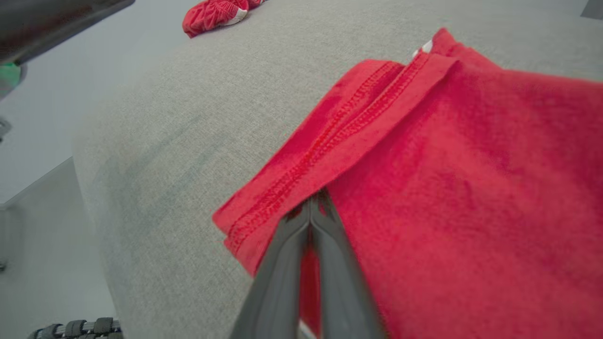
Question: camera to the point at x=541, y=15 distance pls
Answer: about 21.4 cm

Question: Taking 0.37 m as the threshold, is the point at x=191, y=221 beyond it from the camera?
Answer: no

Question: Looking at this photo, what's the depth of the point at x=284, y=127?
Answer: about 17.8 cm

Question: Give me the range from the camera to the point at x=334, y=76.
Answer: about 20.2 cm

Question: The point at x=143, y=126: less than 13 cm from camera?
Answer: no

